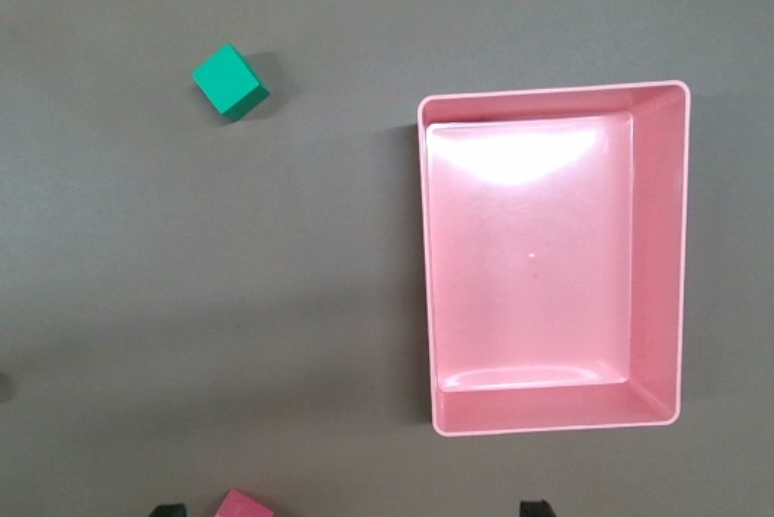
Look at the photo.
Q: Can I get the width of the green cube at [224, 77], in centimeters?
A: 5.0 centimeters
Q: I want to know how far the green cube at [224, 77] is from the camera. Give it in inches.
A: 21.4 inches
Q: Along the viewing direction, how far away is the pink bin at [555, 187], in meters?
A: 0.603 meters
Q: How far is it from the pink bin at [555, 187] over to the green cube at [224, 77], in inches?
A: 14.0 inches
